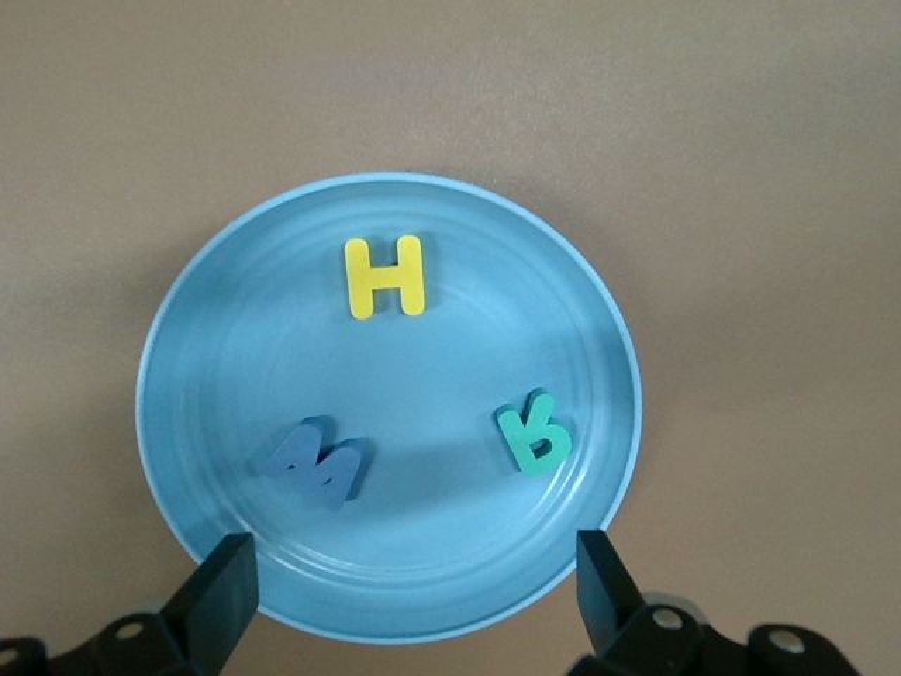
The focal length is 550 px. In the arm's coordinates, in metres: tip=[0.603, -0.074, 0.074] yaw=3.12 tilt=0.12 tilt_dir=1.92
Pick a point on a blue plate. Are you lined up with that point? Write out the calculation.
Blue plate: at (445, 541)
Spot straight below the gripper: (419, 438)
Offset right in the picture ≈ 0.011 m
Offset up in the picture ≈ -0.051 m
Picture right, in the arm's axes = (cos(yaw), sin(yaw)) = (cos(3.12), sin(3.12)) = (-1.000, 0.022)
Picture up, in the arm's axes = (-sin(yaw), cos(yaw)) = (-0.022, -1.000)
Move = offset right * picture right + offset up * picture up = 0.011 * (-1.000, 0.022) + (-0.051) * (-0.022, -1.000) = (-0.010, 0.051) m
Target = tip + move = (0.603, -0.074) + (-0.010, 0.051) = (0.593, -0.023) m
Distance to move = sqrt((-0.010)^2 + 0.051^2) = 0.052 m
Lined up (within 0.02 m)? 0.052 >= 0.02, so no
